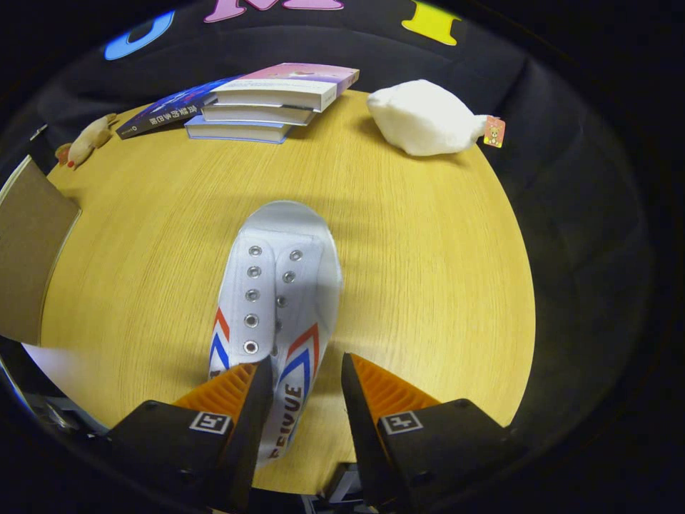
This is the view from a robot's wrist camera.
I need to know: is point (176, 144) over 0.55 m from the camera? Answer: no
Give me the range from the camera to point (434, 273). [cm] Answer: about 21.2 cm
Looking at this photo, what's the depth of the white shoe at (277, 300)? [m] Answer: about 0.145 m
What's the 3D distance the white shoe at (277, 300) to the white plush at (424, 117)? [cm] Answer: about 29.1 cm
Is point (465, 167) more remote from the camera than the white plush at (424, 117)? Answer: yes
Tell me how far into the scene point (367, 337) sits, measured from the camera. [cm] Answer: about 17.6 cm
